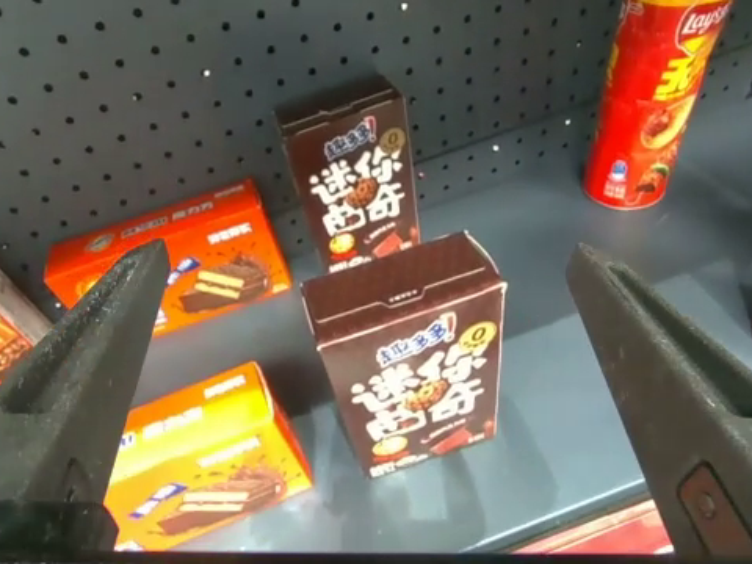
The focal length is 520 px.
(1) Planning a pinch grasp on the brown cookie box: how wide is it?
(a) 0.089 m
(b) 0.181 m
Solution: a
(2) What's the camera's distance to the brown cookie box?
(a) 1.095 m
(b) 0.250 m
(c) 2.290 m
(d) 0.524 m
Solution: b
